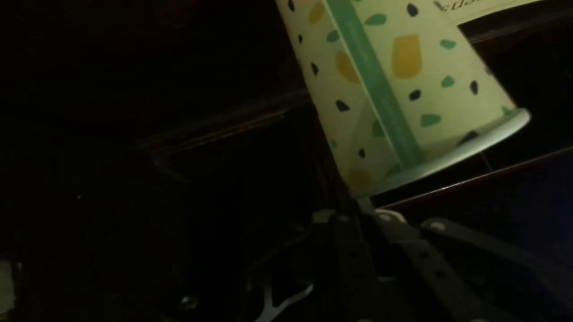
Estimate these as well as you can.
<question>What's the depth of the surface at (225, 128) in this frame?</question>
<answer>35.0 cm.</answer>
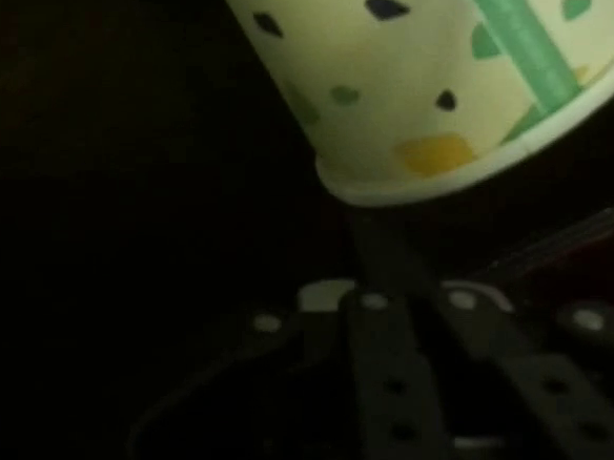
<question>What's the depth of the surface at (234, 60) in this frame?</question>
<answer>22.0 cm.</answer>
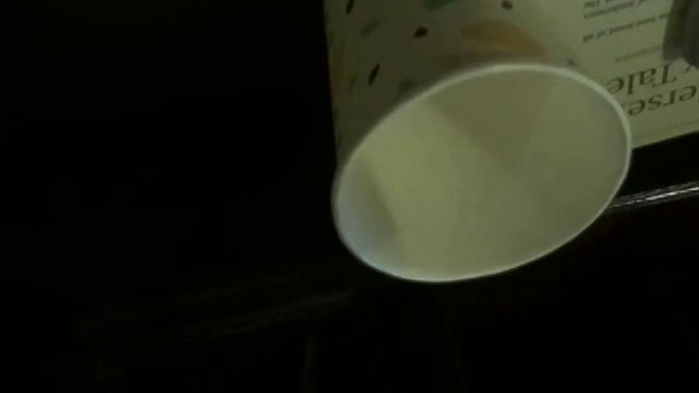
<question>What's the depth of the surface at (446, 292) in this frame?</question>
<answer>45.5 cm.</answer>
